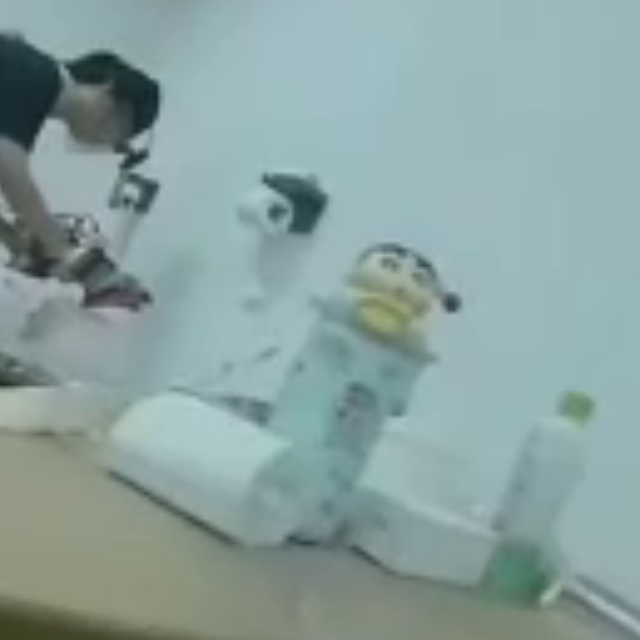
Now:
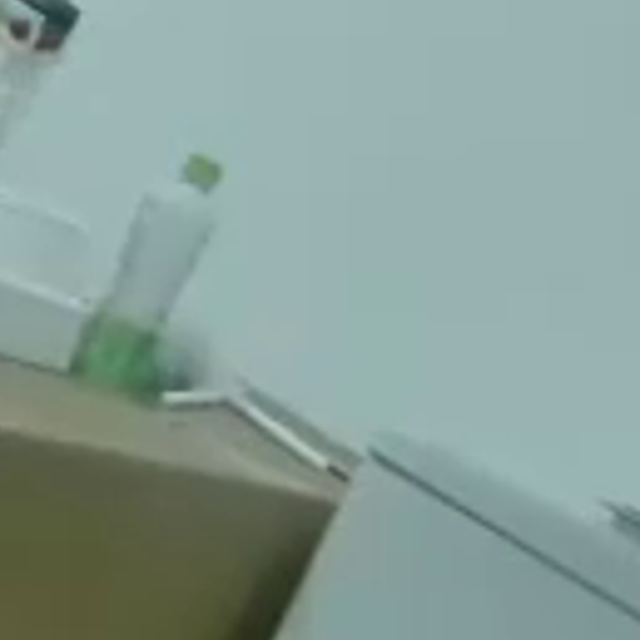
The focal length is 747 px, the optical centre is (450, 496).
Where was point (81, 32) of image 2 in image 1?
[333, 215]
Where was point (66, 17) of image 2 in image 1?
[316, 200]
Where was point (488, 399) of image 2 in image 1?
out of view
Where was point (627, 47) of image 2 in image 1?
out of view
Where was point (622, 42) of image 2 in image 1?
out of view
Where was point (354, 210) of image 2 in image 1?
out of view
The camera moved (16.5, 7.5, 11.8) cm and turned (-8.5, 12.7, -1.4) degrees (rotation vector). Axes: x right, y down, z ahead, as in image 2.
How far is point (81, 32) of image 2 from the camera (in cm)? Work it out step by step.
Same point in image 1: (333, 215)
Lens distortion: too large to triangulate
Depth by eye ≈ 128.6 cm
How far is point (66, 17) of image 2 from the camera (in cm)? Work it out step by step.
Same point in image 1: (316, 200)
Lens distortion: too large to triangulate
Depth by eye ≈ 130.4 cm
